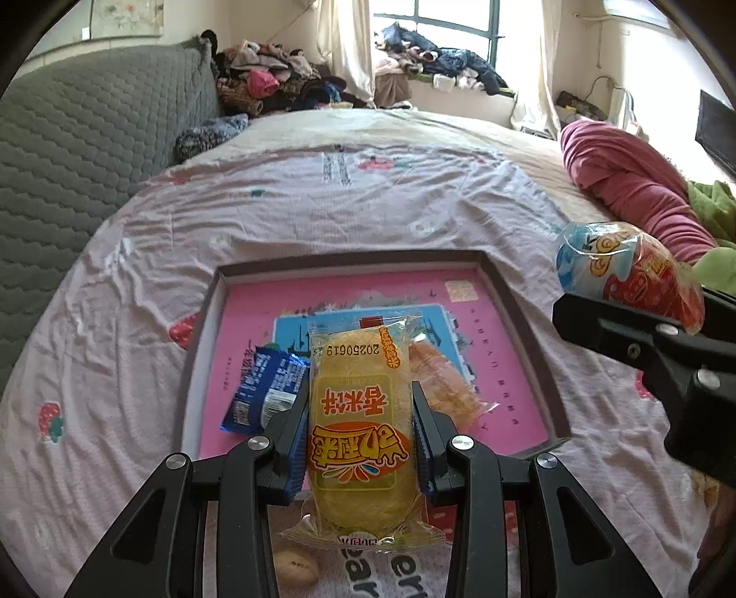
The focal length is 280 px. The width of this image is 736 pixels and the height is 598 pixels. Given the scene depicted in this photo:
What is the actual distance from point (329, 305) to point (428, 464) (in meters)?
0.23

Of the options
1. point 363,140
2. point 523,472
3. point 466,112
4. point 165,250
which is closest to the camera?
point 523,472

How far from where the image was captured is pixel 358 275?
31.3 centimetres

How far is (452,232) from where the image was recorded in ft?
1.19

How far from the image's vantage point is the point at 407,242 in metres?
0.35

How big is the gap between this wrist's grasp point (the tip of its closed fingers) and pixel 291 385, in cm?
9.1

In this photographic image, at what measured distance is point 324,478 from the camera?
84mm

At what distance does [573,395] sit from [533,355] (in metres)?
0.07

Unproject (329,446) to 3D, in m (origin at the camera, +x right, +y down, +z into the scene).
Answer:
(-0.012, 0.045, 0.090)

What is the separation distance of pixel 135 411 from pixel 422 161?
2.191ft

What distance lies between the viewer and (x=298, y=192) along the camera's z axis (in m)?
0.44

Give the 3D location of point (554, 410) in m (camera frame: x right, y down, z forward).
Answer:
(0.162, 0.081, 0.191)

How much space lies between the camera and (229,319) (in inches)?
10.74

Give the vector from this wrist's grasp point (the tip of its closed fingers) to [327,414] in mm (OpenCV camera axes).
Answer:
(-13, 1, -34)

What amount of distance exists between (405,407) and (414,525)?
4.4 centimetres

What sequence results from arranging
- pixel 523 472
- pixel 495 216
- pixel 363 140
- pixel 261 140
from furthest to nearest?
pixel 261 140 → pixel 363 140 → pixel 495 216 → pixel 523 472

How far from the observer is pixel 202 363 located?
0.23m

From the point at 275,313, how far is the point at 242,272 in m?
0.07

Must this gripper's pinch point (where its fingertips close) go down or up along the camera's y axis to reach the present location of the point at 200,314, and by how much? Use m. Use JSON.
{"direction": "up", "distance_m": 0.036}

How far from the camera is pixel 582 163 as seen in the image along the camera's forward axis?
51.8 cm

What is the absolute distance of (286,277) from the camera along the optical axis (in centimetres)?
30.5

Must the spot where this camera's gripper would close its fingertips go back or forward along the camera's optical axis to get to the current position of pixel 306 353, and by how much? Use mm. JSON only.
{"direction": "forward", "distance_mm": 121}

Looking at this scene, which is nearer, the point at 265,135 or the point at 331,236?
the point at 331,236

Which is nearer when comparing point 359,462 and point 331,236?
point 359,462

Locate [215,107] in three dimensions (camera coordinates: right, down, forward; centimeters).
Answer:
(-74.2, -103.6, 99.0)
